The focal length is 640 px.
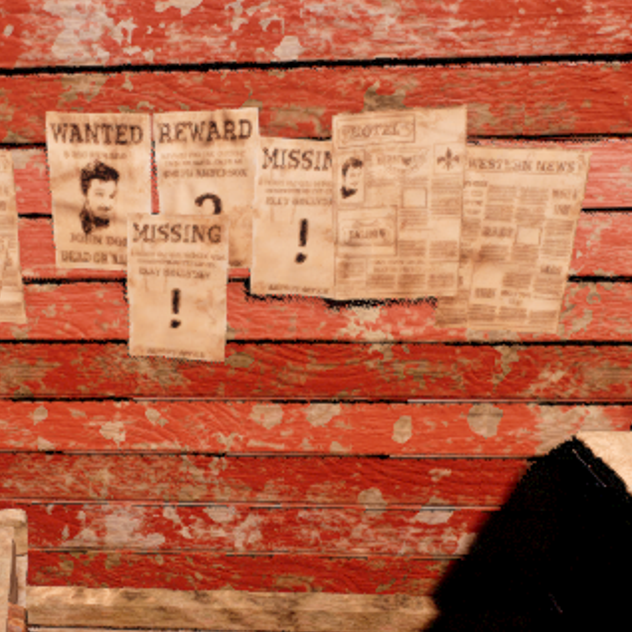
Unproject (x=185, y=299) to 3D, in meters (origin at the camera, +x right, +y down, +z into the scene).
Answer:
(-0.44, -0.05, 2.06)

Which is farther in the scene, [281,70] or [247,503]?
[247,503]

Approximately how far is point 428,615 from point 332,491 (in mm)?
587

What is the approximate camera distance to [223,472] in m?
2.27

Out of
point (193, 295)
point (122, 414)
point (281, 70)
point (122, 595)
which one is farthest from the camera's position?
point (122, 595)

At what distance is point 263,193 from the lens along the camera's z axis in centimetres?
197

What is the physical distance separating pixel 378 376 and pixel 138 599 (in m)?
1.26

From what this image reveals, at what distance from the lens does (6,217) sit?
1.97 m

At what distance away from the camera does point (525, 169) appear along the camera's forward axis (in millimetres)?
2016

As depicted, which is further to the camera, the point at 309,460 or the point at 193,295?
the point at 309,460

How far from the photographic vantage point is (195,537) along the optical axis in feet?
7.66

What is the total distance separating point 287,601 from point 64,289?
1421 millimetres

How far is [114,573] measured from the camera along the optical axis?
2.37 m

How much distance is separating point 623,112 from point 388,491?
1414 millimetres

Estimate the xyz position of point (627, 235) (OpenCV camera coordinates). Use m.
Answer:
(0.95, -0.24, 2.11)

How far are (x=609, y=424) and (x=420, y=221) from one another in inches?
38.8

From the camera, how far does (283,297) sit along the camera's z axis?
2107mm

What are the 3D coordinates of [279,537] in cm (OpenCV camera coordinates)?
(-15, 84, 235)

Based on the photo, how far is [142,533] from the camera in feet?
7.61

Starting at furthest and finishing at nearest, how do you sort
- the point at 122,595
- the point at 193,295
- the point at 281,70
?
the point at 122,595, the point at 193,295, the point at 281,70

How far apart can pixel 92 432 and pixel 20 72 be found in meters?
1.20

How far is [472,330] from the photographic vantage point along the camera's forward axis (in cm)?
216

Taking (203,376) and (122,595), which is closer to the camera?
(203,376)
